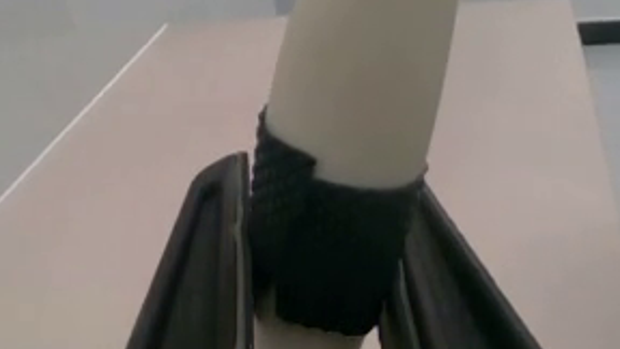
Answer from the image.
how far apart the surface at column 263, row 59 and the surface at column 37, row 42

32.9 centimeters

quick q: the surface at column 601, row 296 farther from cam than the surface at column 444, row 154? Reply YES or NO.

NO

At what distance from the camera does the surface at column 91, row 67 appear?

92.5 centimeters

